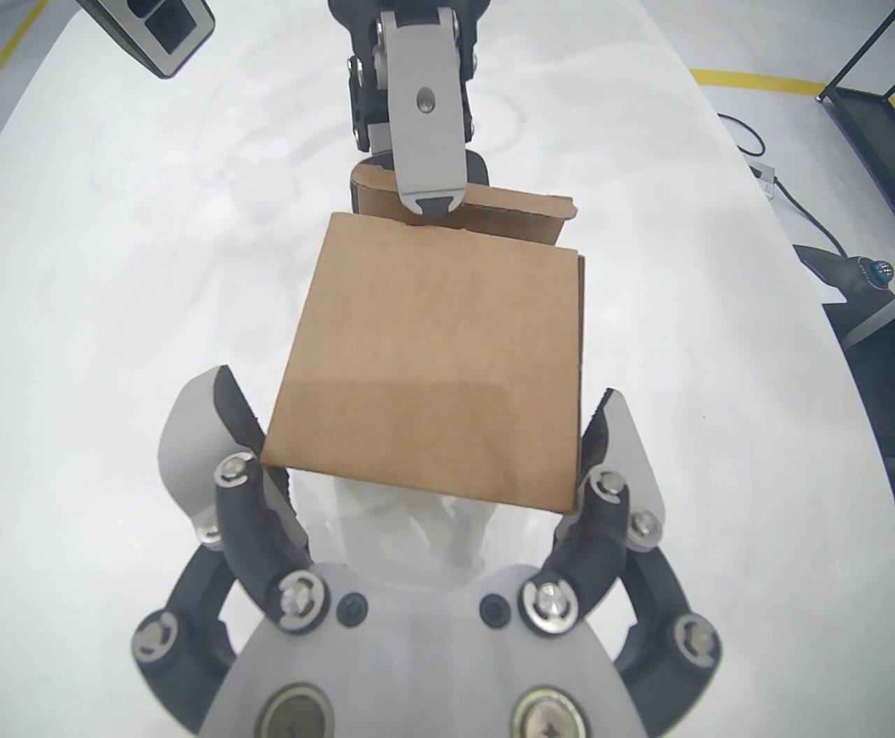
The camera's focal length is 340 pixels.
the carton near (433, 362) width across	8.2 centimetres
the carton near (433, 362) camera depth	9.4 centimetres
